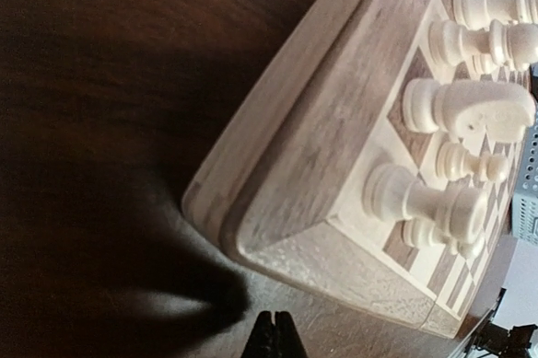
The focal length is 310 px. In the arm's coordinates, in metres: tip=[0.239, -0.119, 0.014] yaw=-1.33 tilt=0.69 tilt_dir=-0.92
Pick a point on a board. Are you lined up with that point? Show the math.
Board: at (273, 196)
Spot straight below the gripper: (259, 312)
Offset right in the picture ≈ -0.013 m (as if seen from straight overhead; perspective puts the point's pixel right of the landing spot)
Offset up in the picture ≈ 0.051 m
Picture right, in the arm's axes = (cos(yaw), sin(yaw)) = (cos(-1.33), sin(-1.33)) = (0.238, -0.971)
Picture up, in the arm's axes = (-sin(yaw), cos(yaw)) = (0.971, 0.238)
Move = offset right * picture right + offset up * picture up = -0.013 * (0.238, -0.971) + 0.051 * (0.971, 0.238) = (0.046, 0.025) m
New position = tip + move = (0.239, -0.119) + (0.046, 0.025) = (0.285, -0.094) m
Distance to move = sqrt(0.046^2 + 0.025^2) = 0.052 m
Lined up (within 0.02 m)? 0.052 >= 0.02, so no
